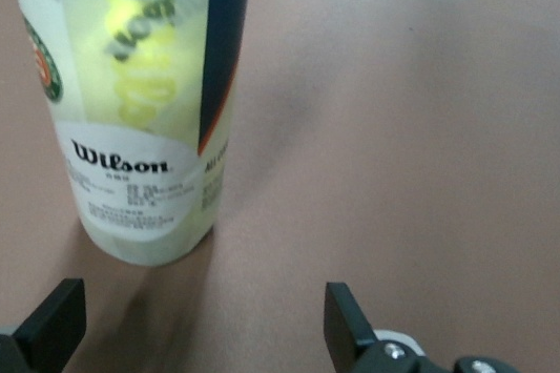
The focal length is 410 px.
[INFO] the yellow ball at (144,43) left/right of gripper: left
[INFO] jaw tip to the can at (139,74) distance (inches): 3.8
